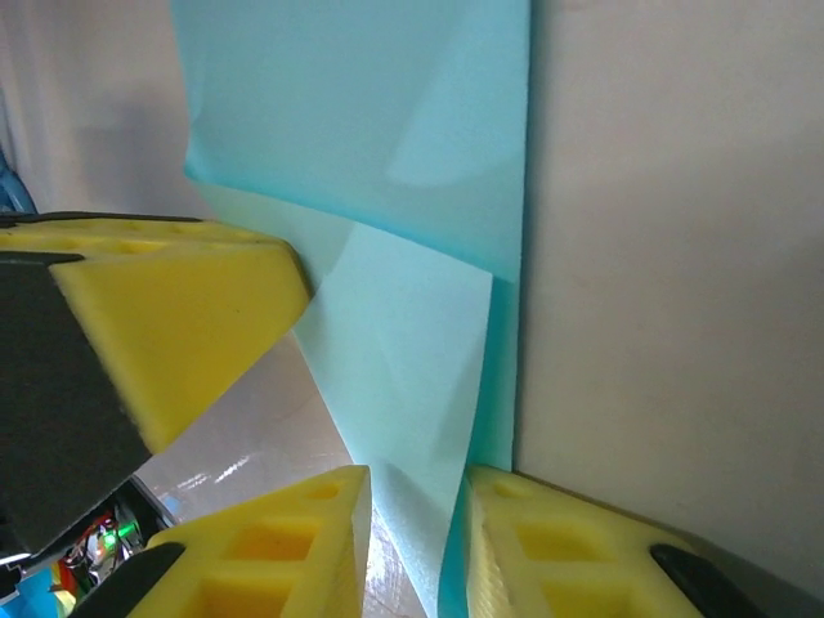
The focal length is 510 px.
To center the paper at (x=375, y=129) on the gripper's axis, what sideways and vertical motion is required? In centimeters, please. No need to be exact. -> left by 1 centimetre, then up by 6 centimetres
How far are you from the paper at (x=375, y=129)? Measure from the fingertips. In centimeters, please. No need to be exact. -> 6 centimetres
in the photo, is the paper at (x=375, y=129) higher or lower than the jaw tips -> higher
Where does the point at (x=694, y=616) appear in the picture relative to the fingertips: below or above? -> below
